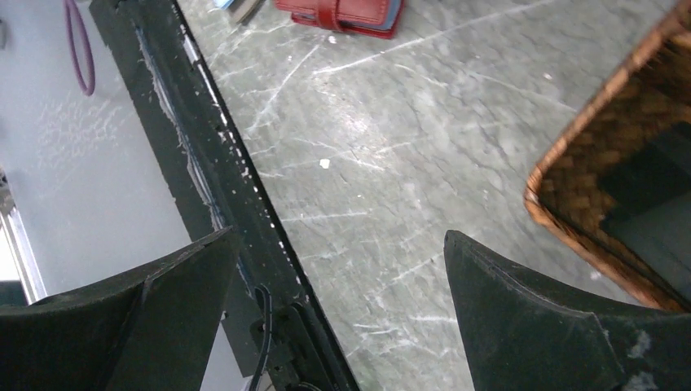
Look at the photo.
How far is the woven basket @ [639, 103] displaced sideways from the gripper fingers in mm?
178 to the right
How far forward until the jaws are level with the woven basket in mm? Number only.
96
